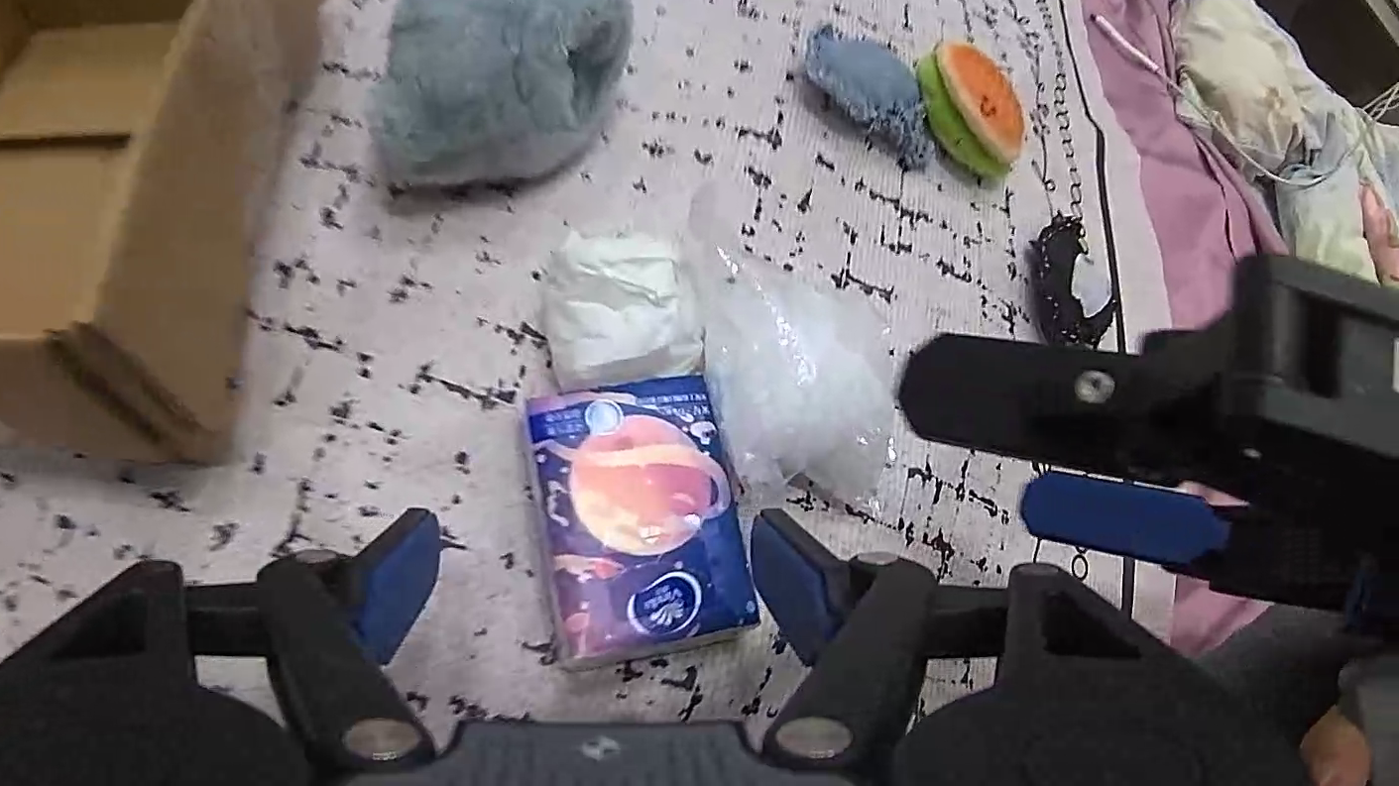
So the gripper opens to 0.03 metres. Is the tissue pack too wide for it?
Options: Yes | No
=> Yes
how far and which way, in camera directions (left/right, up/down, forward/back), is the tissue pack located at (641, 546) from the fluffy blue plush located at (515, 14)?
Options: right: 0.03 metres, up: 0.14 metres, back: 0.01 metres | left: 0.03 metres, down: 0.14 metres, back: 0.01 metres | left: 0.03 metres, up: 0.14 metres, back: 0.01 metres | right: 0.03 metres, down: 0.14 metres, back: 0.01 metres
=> right: 0.03 metres, down: 0.14 metres, back: 0.01 metres
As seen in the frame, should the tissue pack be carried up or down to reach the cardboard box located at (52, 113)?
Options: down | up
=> up
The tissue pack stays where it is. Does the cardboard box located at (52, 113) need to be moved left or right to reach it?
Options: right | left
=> right
